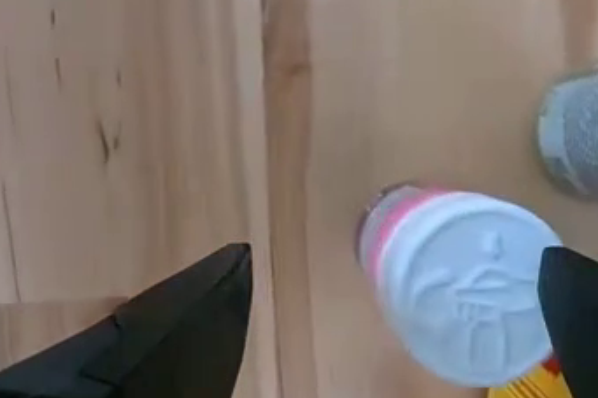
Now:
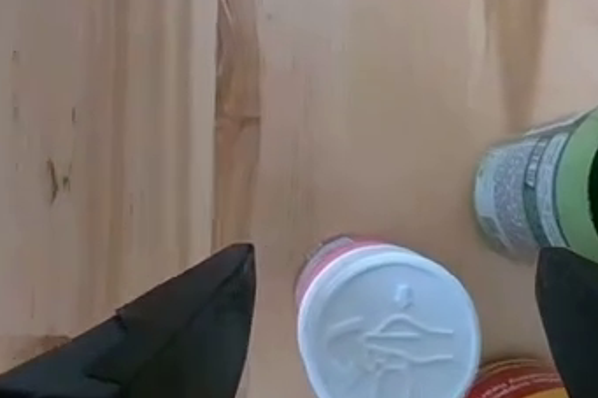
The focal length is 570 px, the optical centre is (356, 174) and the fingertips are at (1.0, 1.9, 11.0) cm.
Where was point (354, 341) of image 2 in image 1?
[443, 294]
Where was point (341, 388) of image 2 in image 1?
[432, 341]
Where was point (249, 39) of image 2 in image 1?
out of view
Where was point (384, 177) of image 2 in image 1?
[443, 121]
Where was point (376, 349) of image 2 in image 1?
[467, 302]
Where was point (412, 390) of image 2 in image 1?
[507, 340]
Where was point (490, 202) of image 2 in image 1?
[558, 141]
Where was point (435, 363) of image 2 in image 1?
[528, 312]
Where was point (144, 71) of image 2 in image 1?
[186, 23]
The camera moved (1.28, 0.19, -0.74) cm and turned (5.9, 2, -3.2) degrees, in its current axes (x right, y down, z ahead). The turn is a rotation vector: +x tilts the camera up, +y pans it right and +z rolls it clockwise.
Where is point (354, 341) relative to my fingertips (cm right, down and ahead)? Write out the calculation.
In image 1: (443, 294)
Lens distortion: small
Without the rotation = (443, 294) rotated by (-5.9, -2, 3.2) degrees = (416, 360)
Shift in x = 416 - 354 = 62 px
Pixels from centre = 416 - 356 = 60 px
Depth = (focal length × move right - pixels from centre × move ahead) / shift = (570 × 1.28 - 60 × (-0.74)) / 62 = (729.6 - (-44.4)) / 62 = 774 / 62 = 12.5 cm
Right of the camera = (x - centre x) × depth / focal length = (354 - 356) × 12.5 / 570 = 0.0 cm
Down from the camera = (y - centre y) × depth / focal length = (341 - 174) × 12.5 / 570 = 3.7 cm
Offset = (right, down, depth) - fingertips = (0.0, 3.7, 12.5) - (1.0, 1.9, 11.0) = (-1.0, 1.8, 1.5) cm
Is that point where the fingertips would close? no
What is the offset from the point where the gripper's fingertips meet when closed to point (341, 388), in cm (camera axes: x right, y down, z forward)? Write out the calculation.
In image 1: (432, 341)
Lens distortion: small
Without the rotation = (432, 341) rotated by (-5.9, -2, 3.2) degrees = (403, 410)
Shift in x = 403 - 341 = 62 px
Pixels from centre = 403 - 356 = 47 px
Depth = (focal length × move right - pixels from centre × move ahead) / shift = (570 × 1.28 - 47 × (-0.74)) / 62 = (729.6 - (-34.78)) / 62 = 764.38 / 62 = 12.3 cm
Right of the camera = (x - centre x) × depth / focal length = (341 - 356) × 12.3 / 570 = -0.3 cm
Down from the camera = (y - centre y) × depth / focal length = (388 - 174) × 12.3 / 570 = 4.6 cm
Offset = (right, down, depth) - fingertips = (-0.3, 4.6, 12.3) - (1.0, 1.9, 11.0) = (-1.3, 2.7, 1.3) cm
Is that point where the fingertips would close? no
